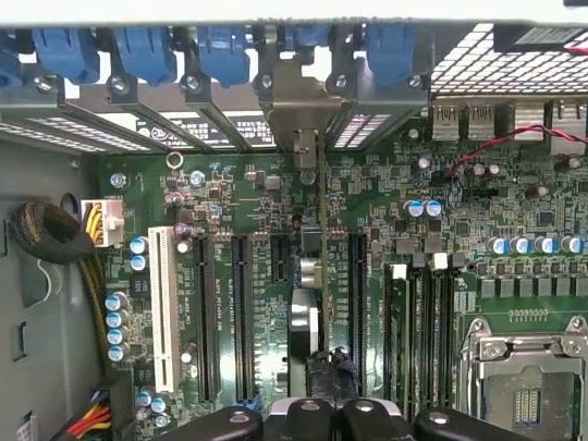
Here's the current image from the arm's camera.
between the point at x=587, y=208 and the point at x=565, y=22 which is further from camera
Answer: the point at x=587, y=208
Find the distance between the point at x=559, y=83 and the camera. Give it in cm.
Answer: 17.5 centimeters
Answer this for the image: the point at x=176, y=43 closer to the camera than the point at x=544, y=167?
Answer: yes
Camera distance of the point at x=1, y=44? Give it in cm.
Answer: 11.0 centimeters
